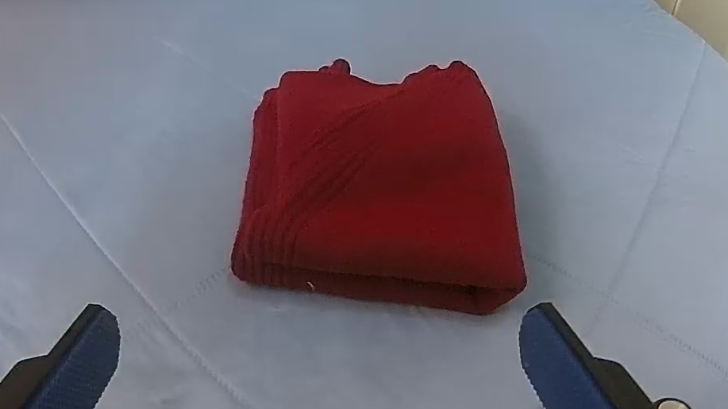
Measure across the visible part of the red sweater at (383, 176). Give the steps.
True size ≈ 22.9 cm
Edges: (249, 160), (514, 193)
Size in pixels = √((514 − 249)² + (193 − 160)²) = 267 px
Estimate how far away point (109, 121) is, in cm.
50.4
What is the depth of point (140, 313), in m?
0.333
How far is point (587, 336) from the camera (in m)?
0.320
